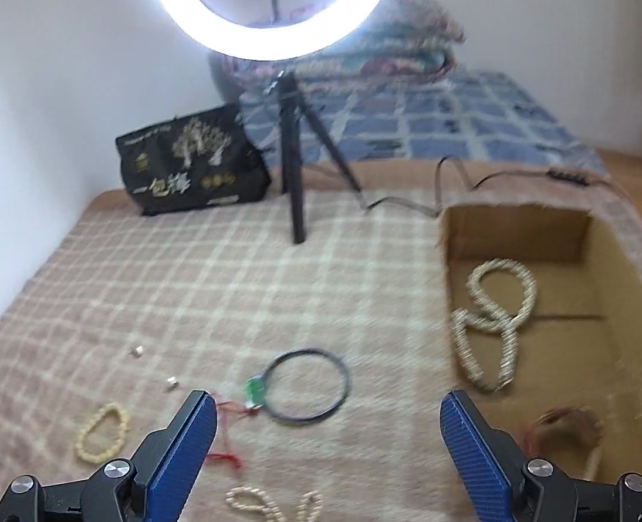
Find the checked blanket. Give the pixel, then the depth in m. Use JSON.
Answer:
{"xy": [277, 273], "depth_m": 0.382}

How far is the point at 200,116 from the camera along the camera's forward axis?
0.463 m

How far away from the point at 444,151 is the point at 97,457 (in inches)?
26.36

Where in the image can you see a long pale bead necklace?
(494, 320)

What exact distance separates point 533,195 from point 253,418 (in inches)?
17.42

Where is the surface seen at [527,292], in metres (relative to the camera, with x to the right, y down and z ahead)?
(0.186, 0.024, 0.288)

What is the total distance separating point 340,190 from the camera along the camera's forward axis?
503mm

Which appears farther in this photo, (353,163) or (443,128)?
(443,128)

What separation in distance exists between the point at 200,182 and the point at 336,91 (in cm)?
73.1

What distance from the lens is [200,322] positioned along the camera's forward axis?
0.344 meters

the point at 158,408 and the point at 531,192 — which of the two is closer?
the point at 158,408

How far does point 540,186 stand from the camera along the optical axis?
1.469 feet

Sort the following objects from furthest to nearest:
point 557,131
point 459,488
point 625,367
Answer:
point 557,131, point 625,367, point 459,488

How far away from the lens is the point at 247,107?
110.7 centimetres

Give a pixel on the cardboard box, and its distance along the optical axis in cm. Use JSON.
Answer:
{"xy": [629, 356], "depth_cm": 20.5}

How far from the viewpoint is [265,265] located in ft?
1.310

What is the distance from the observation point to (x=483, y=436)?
3.10 inches

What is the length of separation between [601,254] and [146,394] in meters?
0.446

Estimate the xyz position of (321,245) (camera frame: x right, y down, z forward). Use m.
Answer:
(0.001, -0.018, 0.407)

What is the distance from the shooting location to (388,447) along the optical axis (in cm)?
21.8
